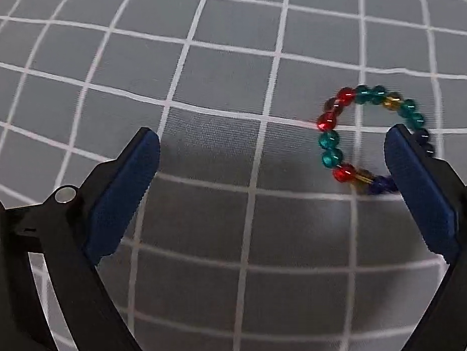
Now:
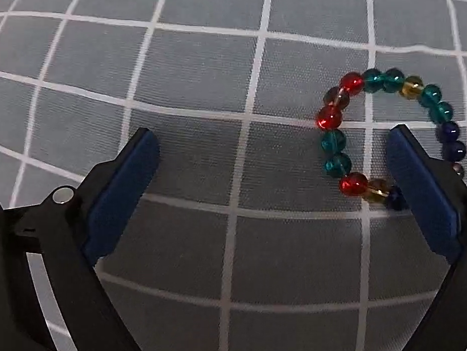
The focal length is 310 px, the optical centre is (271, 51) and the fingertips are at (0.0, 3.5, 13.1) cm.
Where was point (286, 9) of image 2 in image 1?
[296, 35]
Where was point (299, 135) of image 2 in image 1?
[304, 134]
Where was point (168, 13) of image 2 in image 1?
[200, 33]
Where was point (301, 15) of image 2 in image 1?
[308, 40]
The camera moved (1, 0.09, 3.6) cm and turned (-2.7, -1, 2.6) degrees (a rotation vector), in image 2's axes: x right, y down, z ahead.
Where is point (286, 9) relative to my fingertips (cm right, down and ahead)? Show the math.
Same point in image 1: (296, 35)
Lens distortion: small
Corrected for the turn = (296, 35) rotated by (2.7, 1, -2.6) degrees = (300, 19)
Disparity in x = 300 - 286 = 14 px
Pixels from centre = 300 - 271 = 29 px
Depth = (focal length * move right - pixels from centre * move ahead) / disparity = (310 * 1 - 29 * 3.6) / 14 = (310 - 104.4) / 14 = 205.6 / 14 = 14.7 cm
Right of the camera = (x - centre x) * depth / focal length = (286 - 271) * 14.7 / 310 = 0.7 cm
Down from the camera = (y - centre y) * depth / focal length = (9 - 51) * 14.7 / 310 = -2.0 cm
Offset = (right, down, depth) - fingertips = (0.7, -2.0, 14.7) - (0.0, 3.5, 13.1) = (0.7, -5.5, 1.6) cm
Between the fingers? no
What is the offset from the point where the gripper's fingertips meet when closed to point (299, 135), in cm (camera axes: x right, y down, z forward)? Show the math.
Same point in image 1: (304, 134)
Lens distortion: small
Corrected for the turn = (304, 134) rotated by (2.7, 1, -2.6) degrees = (312, 117)
Disparity in y = 117 - 135 = -18 px
Pixels from centre = 117 - 51 = 66 px
Depth = (focal length * move down - pixels from centre * move ahead) / disparity = (310 * 0.09 - 66 * 3.6) / (-18) = (27.9 - 237.6) / (-18) = -209.7 / (-18) = 11.6 cm
Right of the camera = (x - centre x) * depth / focal length = (299 - 271) * 11.6 / 310 = 1.0 cm
Down from the camera = (y - centre y) * depth / focal length = (135 - 51) * 11.6 / 310 = 3.1 cm
Offset = (right, down, depth) - fingertips = (1.0, 3.1, 11.6) - (0.0, 3.5, 13.1) = (1.0, -0.4, -1.5) cm
Between the fingers? yes
